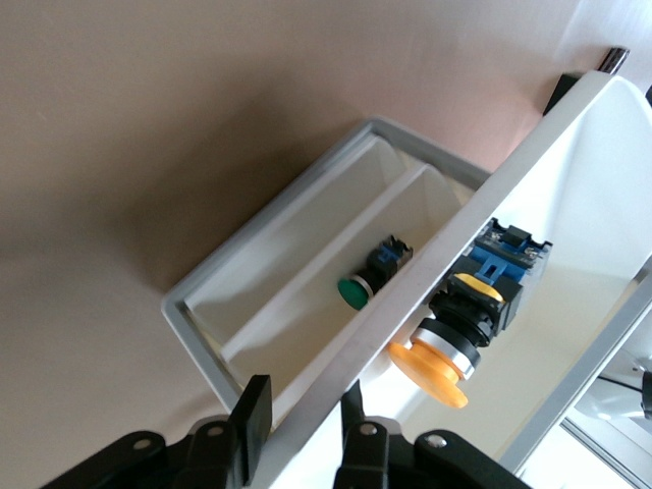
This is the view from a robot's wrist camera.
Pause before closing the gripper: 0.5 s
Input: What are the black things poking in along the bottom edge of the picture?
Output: The gripper's fingers
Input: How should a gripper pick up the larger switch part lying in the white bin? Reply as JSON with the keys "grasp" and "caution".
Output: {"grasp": "close the jaws gently on opposite sides of the solid body", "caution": "avoid pressing the cap or squeezing the terminals at the back"}
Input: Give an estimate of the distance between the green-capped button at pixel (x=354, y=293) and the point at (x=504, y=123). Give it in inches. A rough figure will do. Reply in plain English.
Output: In the real scene, the green-capped button at pixel (x=354, y=293) and the point at (x=504, y=123) are separated by 18 inches, point to point.
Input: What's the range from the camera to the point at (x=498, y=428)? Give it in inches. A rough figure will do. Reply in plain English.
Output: The camera sees the point at (x=498, y=428) at a depth of 12 inches.
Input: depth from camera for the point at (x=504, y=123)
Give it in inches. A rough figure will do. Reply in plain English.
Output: Measured from the camera, the point at (x=504, y=123) is 25 inches away.
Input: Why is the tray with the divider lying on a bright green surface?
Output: The surface under the divided tray isn't bright green; it's a brownish beige.
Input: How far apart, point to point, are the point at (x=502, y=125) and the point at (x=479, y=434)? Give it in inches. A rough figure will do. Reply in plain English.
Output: The point at (x=502, y=125) and the point at (x=479, y=434) sit about 20 inches from each other.
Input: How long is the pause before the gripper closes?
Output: The pause before the gripper closes is 0.5 s.
